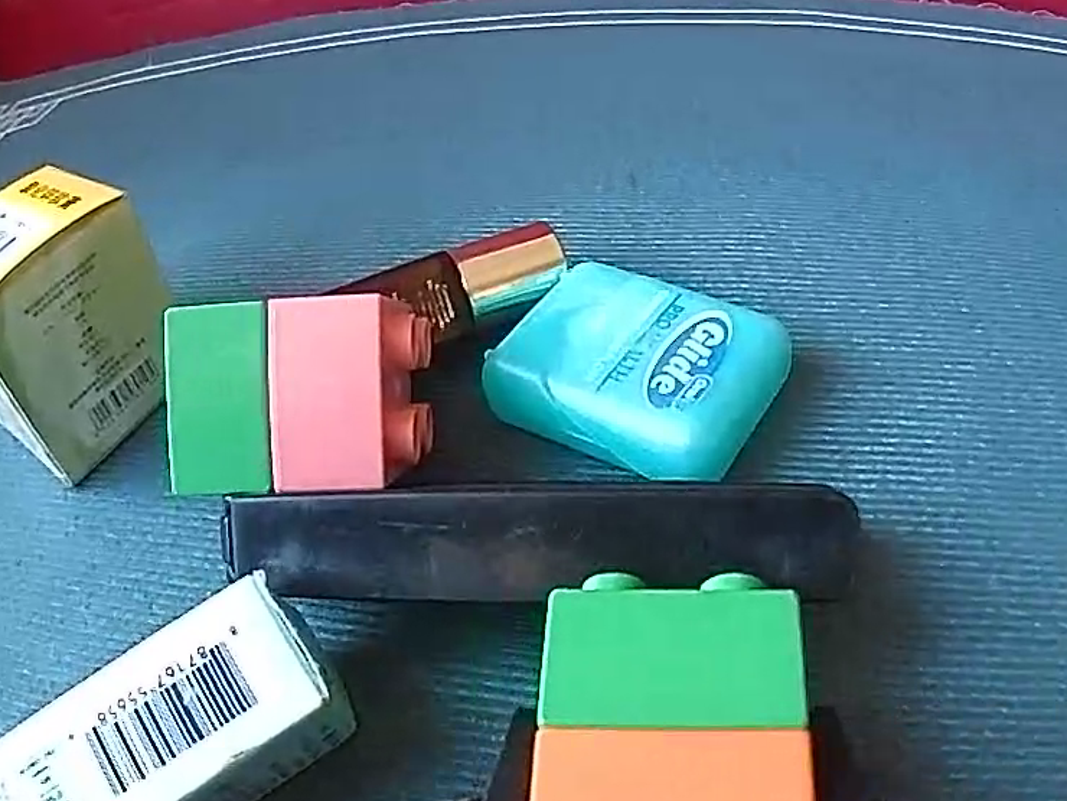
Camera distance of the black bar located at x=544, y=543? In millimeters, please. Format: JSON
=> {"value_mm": 123}
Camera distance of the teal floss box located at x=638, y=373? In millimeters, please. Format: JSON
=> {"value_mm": 154}
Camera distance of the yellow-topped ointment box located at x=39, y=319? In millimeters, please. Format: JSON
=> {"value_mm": 139}
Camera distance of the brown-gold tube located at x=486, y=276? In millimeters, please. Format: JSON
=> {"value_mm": 171}
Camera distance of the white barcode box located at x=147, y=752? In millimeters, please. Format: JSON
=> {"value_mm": 101}
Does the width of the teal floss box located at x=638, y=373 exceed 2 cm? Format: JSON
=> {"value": true}
